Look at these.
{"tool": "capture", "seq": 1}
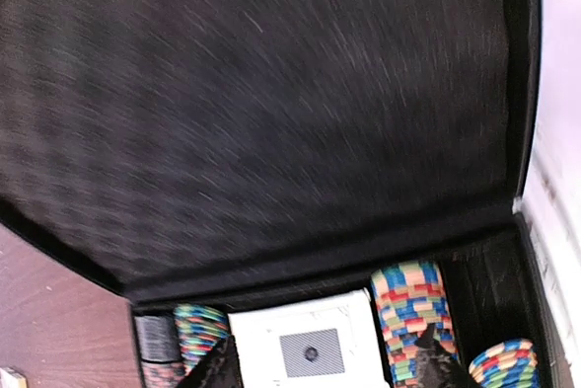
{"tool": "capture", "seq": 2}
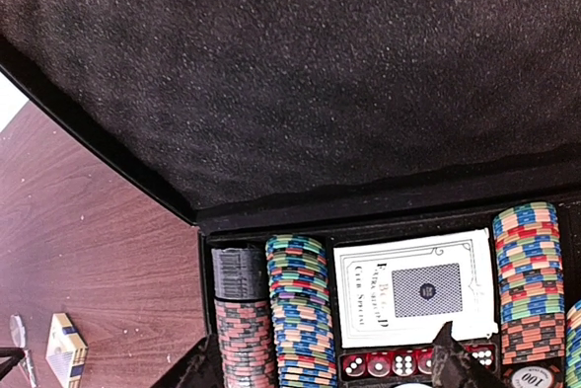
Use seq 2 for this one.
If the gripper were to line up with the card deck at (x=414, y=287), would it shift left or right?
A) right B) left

A)

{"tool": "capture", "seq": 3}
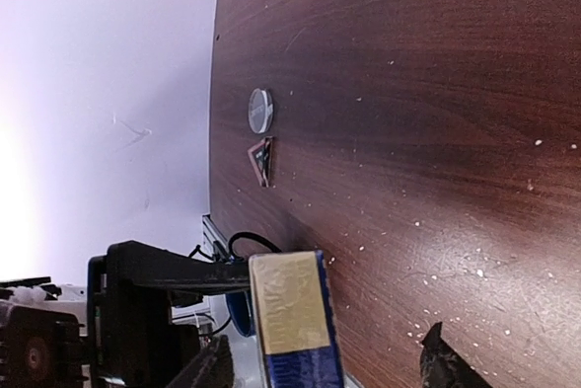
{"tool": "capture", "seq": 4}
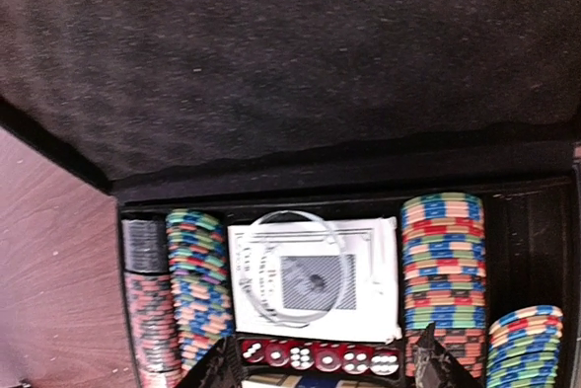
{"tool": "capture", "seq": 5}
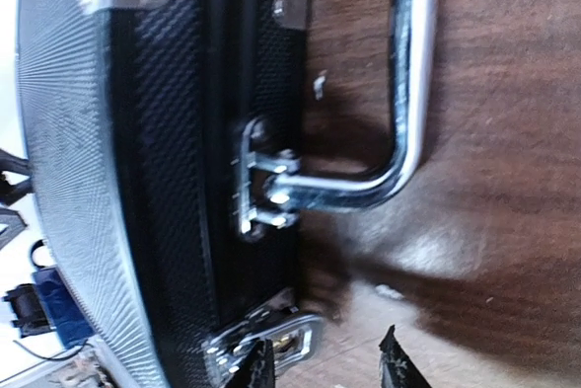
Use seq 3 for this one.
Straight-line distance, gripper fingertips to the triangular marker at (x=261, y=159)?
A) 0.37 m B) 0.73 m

A)

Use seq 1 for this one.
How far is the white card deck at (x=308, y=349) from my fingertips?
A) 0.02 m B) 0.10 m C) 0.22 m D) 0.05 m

B)

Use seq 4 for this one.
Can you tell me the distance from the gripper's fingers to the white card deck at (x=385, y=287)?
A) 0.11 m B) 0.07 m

B)

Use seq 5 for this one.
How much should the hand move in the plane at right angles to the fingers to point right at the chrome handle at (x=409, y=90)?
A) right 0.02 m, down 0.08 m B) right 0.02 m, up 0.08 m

B)

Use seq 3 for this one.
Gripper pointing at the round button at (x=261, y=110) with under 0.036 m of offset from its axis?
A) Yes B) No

B)

